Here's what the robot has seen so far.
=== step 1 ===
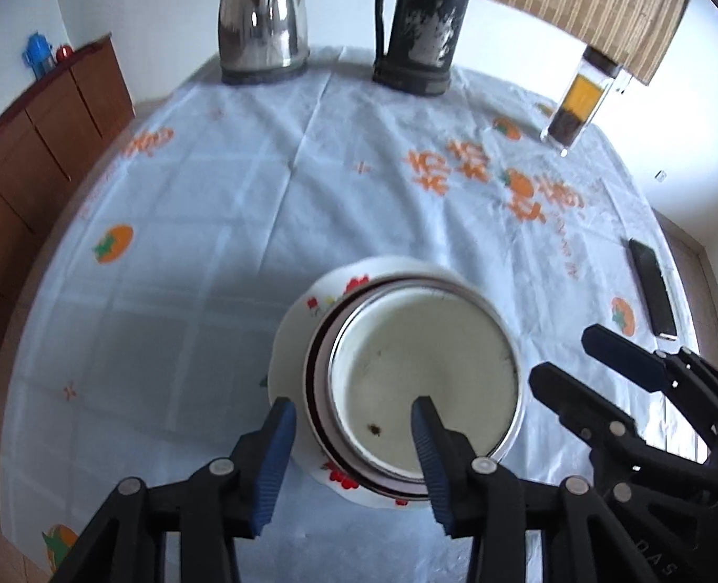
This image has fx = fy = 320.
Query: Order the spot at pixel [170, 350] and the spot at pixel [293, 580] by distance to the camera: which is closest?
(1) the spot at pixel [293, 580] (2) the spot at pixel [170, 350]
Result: 1
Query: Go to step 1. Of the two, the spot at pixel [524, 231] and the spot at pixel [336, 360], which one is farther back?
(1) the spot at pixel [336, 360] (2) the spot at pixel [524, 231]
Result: 2
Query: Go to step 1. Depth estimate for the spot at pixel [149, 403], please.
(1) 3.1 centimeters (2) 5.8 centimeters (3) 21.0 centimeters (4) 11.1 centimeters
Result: 3
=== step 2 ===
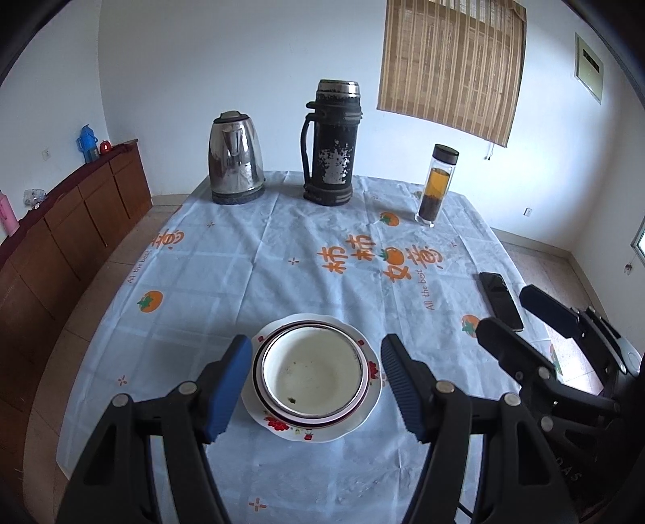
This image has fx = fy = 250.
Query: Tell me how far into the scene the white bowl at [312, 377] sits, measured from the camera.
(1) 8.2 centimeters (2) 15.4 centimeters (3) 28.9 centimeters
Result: 3
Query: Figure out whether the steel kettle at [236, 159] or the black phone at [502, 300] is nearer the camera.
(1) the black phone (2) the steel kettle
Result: 1
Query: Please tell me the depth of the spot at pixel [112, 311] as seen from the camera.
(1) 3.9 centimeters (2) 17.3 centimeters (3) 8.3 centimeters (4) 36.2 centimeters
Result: 4
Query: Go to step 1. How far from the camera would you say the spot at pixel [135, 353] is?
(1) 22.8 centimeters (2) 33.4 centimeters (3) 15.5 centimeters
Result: 1
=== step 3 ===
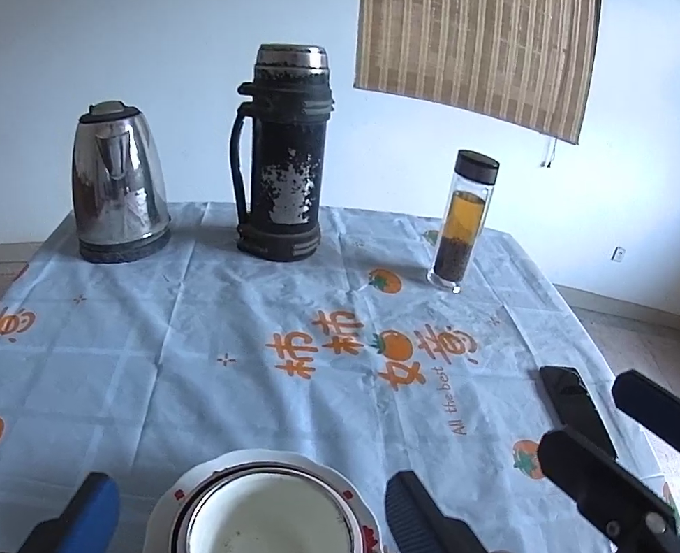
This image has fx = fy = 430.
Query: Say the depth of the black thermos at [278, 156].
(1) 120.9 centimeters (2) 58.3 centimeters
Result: 2
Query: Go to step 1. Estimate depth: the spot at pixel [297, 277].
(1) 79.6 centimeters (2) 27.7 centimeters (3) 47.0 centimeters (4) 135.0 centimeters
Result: 2
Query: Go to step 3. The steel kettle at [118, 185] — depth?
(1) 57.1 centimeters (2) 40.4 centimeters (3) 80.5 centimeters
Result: 1
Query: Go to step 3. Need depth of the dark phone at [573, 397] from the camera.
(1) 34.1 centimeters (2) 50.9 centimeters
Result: 2
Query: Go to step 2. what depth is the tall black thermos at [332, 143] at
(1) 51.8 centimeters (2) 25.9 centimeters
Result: 1
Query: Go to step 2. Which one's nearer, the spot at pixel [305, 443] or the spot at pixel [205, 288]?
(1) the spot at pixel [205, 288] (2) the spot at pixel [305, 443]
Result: 2
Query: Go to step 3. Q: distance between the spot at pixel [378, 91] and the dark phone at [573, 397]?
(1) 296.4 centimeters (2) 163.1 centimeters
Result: 2
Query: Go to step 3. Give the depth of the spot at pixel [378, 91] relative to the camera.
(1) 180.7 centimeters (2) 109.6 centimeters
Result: 1
